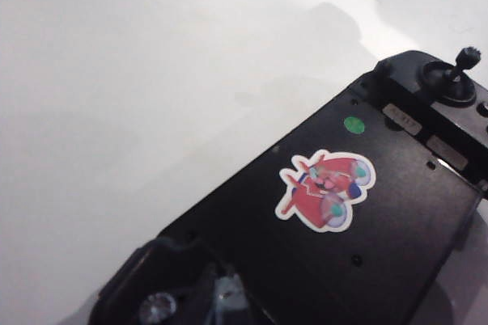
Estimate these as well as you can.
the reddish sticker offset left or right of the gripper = 3.9 cm right
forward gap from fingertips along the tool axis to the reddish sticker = 6.0 cm
